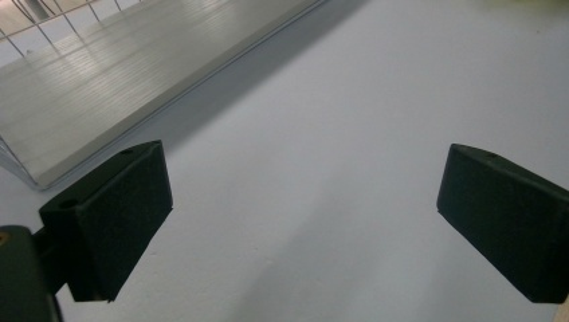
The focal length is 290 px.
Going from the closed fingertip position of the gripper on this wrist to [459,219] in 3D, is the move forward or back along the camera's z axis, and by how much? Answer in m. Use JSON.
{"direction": "back", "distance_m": 0.024}

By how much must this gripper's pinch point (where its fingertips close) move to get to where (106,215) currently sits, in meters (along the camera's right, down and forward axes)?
(-0.051, 0.011, -0.045)

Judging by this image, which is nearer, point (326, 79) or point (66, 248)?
point (66, 248)

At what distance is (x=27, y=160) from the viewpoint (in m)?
0.193

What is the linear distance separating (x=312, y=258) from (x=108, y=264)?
0.112m

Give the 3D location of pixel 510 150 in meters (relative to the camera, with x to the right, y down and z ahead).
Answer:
(0.154, -0.007, 0.197)

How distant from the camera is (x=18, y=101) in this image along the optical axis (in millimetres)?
230

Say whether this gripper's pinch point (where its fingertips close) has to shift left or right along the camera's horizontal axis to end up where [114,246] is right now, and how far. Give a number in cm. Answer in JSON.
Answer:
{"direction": "left", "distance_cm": 5.0}

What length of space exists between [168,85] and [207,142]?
6.1cm

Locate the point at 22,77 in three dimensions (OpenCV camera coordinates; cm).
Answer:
(-22.6, -7.2, 24.9)

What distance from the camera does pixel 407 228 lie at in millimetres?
167

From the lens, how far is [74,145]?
19.8 centimetres

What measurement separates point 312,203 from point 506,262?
114 millimetres

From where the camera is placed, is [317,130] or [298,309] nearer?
[298,309]

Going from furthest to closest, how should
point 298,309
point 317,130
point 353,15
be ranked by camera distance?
point 353,15
point 317,130
point 298,309

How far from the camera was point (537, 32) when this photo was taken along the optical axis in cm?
27.4

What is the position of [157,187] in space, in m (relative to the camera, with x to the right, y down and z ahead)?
(-0.038, 0.008, 0.087)

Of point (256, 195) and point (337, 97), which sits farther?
point (337, 97)

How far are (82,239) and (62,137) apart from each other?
0.607ft

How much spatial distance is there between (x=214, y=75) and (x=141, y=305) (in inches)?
7.27

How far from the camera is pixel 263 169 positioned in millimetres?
196

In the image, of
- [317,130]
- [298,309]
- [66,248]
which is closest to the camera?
[66,248]

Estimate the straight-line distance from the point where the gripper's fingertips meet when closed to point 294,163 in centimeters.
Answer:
8.7

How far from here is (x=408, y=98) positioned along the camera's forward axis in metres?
0.230

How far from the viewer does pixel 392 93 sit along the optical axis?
0.769ft

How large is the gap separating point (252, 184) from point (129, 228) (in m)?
0.117

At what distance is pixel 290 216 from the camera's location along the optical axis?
0.175 meters
